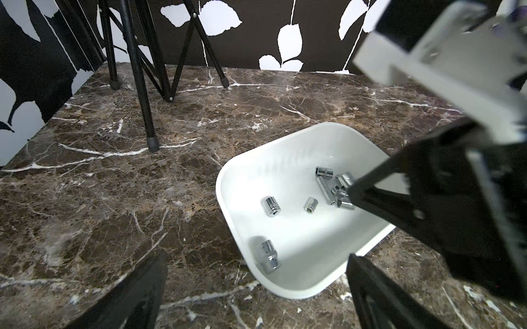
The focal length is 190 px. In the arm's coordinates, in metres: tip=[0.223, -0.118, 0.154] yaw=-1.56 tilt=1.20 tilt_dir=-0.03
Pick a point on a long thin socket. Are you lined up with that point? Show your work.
Long thin socket: pixel (321, 182)
Spot straight below the gripper: (244, 301)
Gap right in the image ≈ 0.116 m
Gap up in the image ≈ 0.149 m
Image right, in the arm's axes = (cos(yaw), sin(yaw)) = (cos(-1.56), sin(-1.56)) = (0.011, -1.000)
Image up, in the arm's axes = (-sin(yaw), cos(yaw)) = (1.000, 0.011)
Move = gap right × image right + gap up × image up = 0.116 × (0.011, -1.000) + 0.149 × (1.000, 0.011) = (0.150, -0.114) m
Target = tip + move = (0.223, -0.118) + (0.150, -0.114) = (0.373, -0.232) m
Length of the move = √(0.150² + (-0.114)²) = 0.188 m
Lined up (within 0.02 m)? 0.188 ≥ 0.02, so no
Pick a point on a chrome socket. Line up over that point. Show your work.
Chrome socket: pixel (311, 202)
Spot straight below the gripper: (244, 301)
Gap right in the image ≈ 0.094 m
Gap up in the image ≈ 0.113 m
Image right, in the arm's axes = (cos(yaw), sin(yaw)) = (cos(-1.56), sin(-1.56)) = (0.011, -1.000)
Image up, in the arm's axes = (-sin(yaw), cos(yaw)) = (1.000, 0.011)
Move = gap right × image right + gap up × image up = 0.094 × (0.011, -1.000) + 0.113 × (1.000, 0.011) = (0.114, -0.093) m
Target = tip + move = (0.223, -0.118) + (0.114, -0.093) = (0.337, -0.211) m
Length of the move = √(0.114² + (-0.093)²) = 0.147 m
Already lined up (within 0.02 m)? 0.147 ≥ 0.02, so no
